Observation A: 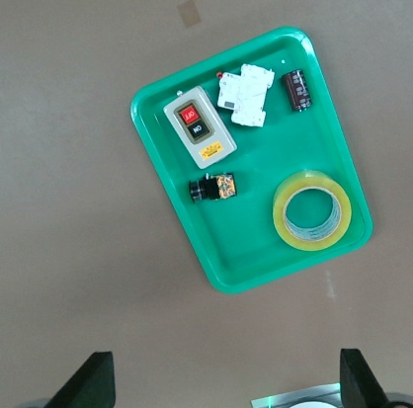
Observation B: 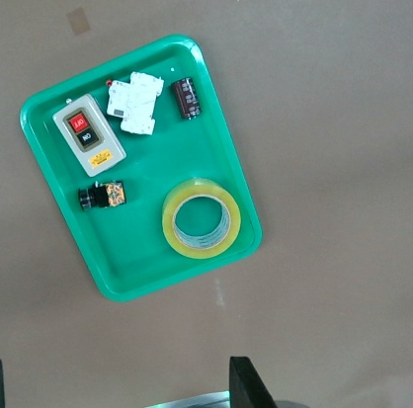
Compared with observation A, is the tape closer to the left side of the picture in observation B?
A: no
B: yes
B
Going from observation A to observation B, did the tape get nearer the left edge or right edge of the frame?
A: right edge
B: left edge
B
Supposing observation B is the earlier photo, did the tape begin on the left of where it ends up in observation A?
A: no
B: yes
B
